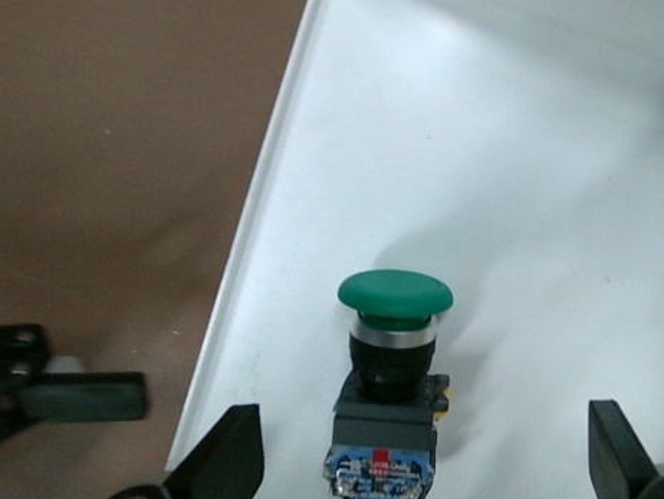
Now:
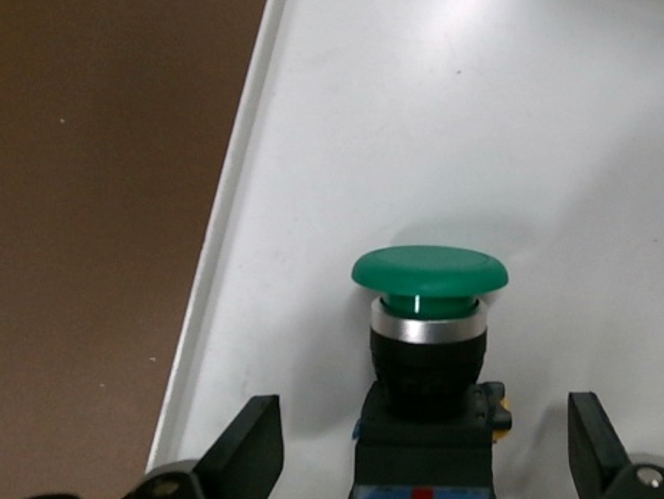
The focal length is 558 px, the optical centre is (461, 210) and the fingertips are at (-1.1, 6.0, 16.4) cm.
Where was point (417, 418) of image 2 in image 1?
[378, 399]
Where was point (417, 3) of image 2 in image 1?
[400, 80]
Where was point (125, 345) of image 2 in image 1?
[158, 322]
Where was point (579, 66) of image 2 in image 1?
[524, 138]
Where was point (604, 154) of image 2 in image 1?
[538, 207]
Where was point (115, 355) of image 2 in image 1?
[150, 329]
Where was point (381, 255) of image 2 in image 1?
[360, 279]
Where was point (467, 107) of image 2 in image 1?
[434, 164]
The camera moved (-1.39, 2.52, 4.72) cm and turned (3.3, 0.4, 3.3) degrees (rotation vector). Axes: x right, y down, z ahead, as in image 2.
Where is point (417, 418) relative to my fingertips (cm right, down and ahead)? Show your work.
Same point in image 1: (378, 399)
Lens distortion: small
With the camera's turn undone = (378, 399) rotated by (-3.3, -0.4, -3.3) degrees = (384, 441)
Parallax in x = 384 - 417 = -33 px
Pixels from centre = 384 - 461 = -77 px
Depth = (focal length · move right - pixels from centre · move ahead) / parallax = (558 · (-1.39) - (-77) · 4.72) / (-33) = (-775.62 - (-363.44)) / (-33) = -412.18 / (-33) = 12.5 cm
Right of the camera = (x - centre x) · depth / focal length = (417 - 461) · 12.5 / 558 = -1.0 cm
Down from the camera = (y - centre y) · depth / focal length = (418 - 210) · 12.5 / 558 = 4.7 cm
From the fingertips = (right, down, depth) - fingertips = (-1.0, 4.7, 12.5) - (-1.1, 6.0, 16.4) = (0.1, -1.3, -3.9) cm
Between the fingers? maybe
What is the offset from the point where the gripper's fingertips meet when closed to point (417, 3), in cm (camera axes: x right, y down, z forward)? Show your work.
Same point in image 1: (400, 80)
Lens distortion: small
With the camera's turn undone = (400, 80) rotated by (-3.3, -0.4, -3.3) degrees = (390, 117)
Parallax in y = 117 - 3 = 114 px
Pixels from centre = 117 - 210 = -93 px
Depth = (focal length · move down - pixels from centre · move ahead) / parallax = (558 · 2.52 - (-93) · 4.72) / 114 = (1406.16 - (-438.96)) / 114 = 1845.12 / 114 = 16.2 cm
Right of the camera = (x - centre x) · depth / focal length = (417 - 461) · 16.2 / 558 = -1.3 cm
Down from the camera = (y - centre y) · depth / focal length = (3 - 210) · 16.2 / 558 = -6.0 cm
From the fingertips = (right, down, depth) - fingertips = (-1.3, -6.0, 16.2) - (-1.1, 6.0, 16.4) = (-0.2, -12.0, -0.2) cm
Between the fingers? no
